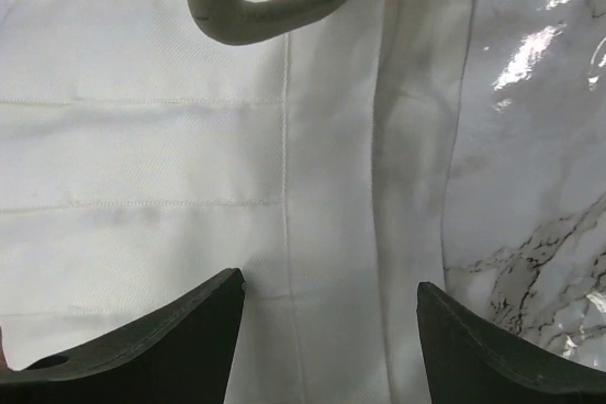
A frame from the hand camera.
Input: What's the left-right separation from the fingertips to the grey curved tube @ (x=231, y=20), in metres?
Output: For the grey curved tube @ (x=231, y=20): 0.018 m left.
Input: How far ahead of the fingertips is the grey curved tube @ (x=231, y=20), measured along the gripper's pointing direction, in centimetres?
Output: Approx. 1.6 cm.
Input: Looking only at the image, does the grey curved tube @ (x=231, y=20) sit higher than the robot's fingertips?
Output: Yes.
